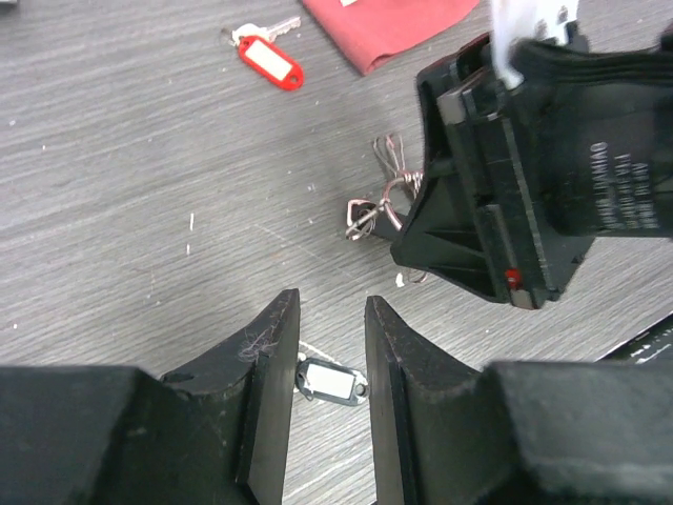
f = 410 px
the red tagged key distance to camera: 27.7 cm
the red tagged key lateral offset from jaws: 5.2 cm to the left
